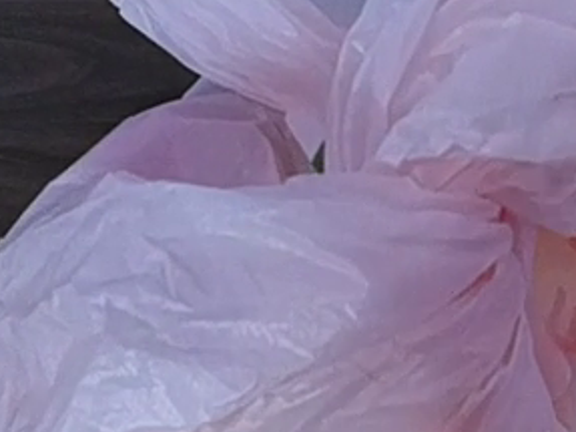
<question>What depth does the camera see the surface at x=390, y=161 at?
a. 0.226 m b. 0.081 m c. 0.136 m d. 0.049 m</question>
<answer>c</answer>
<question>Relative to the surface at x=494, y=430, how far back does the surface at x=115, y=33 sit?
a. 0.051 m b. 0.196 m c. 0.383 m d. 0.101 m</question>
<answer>b</answer>
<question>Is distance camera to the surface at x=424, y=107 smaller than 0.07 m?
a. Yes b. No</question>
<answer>b</answer>
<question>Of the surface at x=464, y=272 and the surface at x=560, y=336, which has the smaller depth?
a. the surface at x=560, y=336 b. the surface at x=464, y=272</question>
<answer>b</answer>
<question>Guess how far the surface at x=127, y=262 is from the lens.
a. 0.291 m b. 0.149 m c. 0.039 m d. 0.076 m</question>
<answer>b</answer>
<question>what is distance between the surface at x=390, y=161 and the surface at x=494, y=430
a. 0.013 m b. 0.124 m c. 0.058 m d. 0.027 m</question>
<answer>c</answer>
